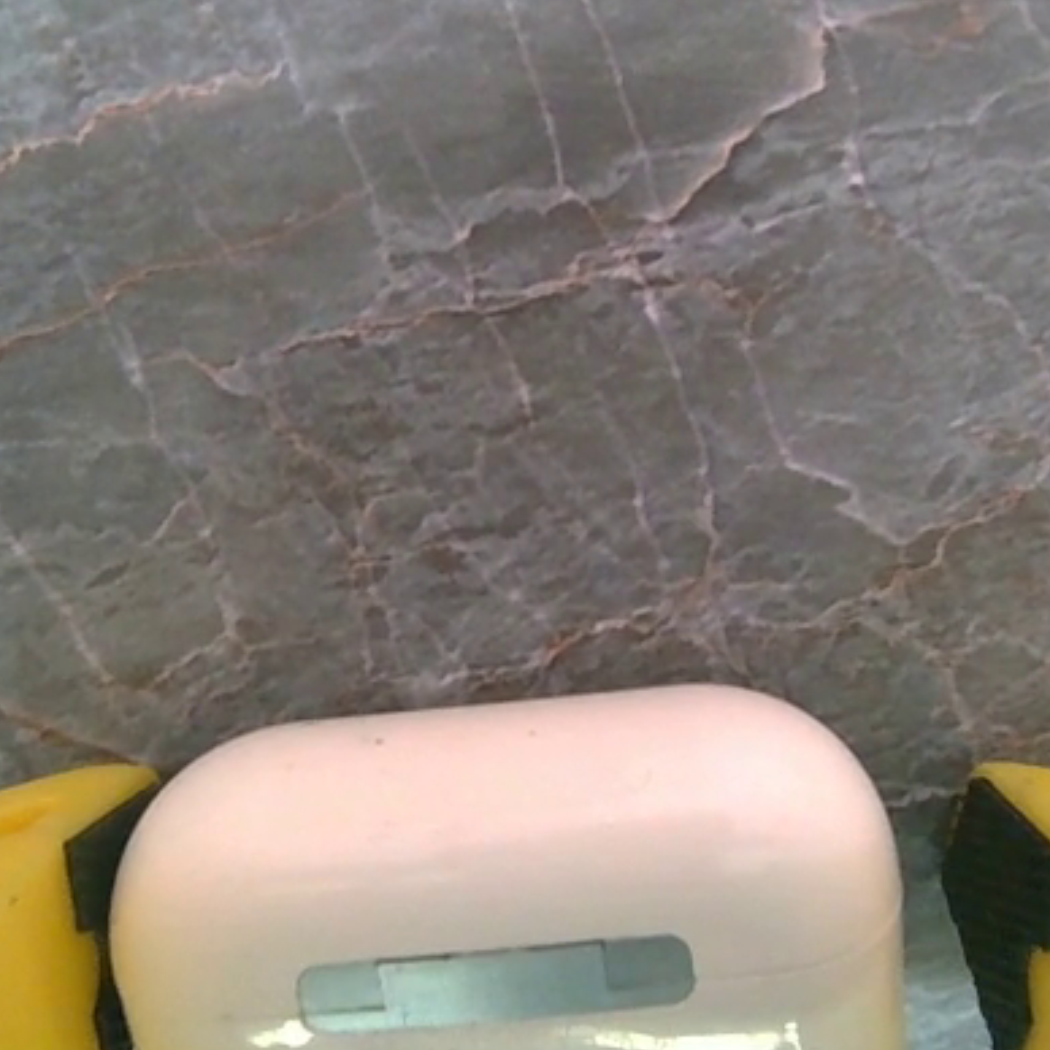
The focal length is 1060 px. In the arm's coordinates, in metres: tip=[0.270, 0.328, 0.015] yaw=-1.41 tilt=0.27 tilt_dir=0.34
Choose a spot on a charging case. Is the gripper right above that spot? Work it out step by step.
Charging case: at (496, 829)
Going straight down, the gripper lands at: (564, 811)
Gap right in the picture ≈ -0.003 m
Gap up in the picture ≈ 0.010 m
Picture right, in the arm's axes = (cos(yaw), sin(yaw)) = (cos(-1.41), sin(-1.41)) = (0.160, -0.987)
Picture up, in the arm's axes = (-sin(yaw), cos(yaw)) = (0.987, 0.160)
Move = gap right · picture right + gap up · picture up = -0.003 · (0.160, -0.987) + 0.010 · (0.987, 0.160) = (0.009, 0.005) m
Goal = tip + move = (0.270, 0.328) + (0.009, 0.005) = (0.279, 0.333) m
Length of the move = √(0.009² + 0.005²) = 0.010 m
Lined up (within 0.02 m)? 0.010 < 0.02, so yes
